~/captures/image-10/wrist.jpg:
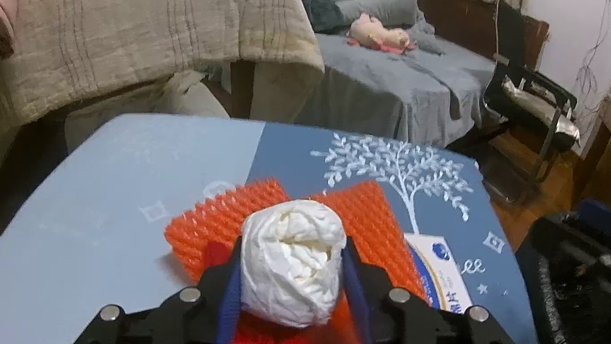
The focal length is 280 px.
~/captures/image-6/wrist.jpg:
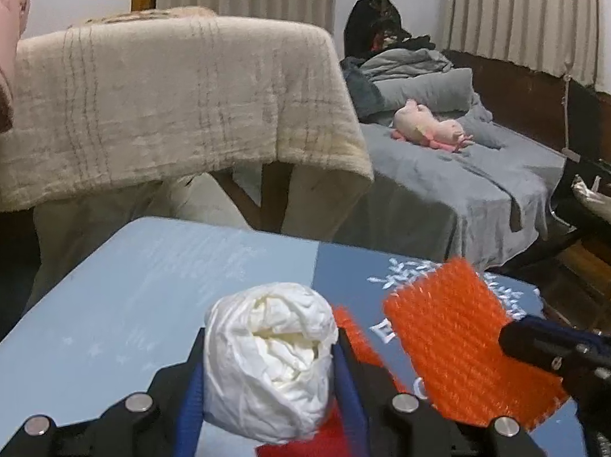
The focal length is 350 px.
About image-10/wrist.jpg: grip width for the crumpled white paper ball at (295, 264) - 0.04 metres
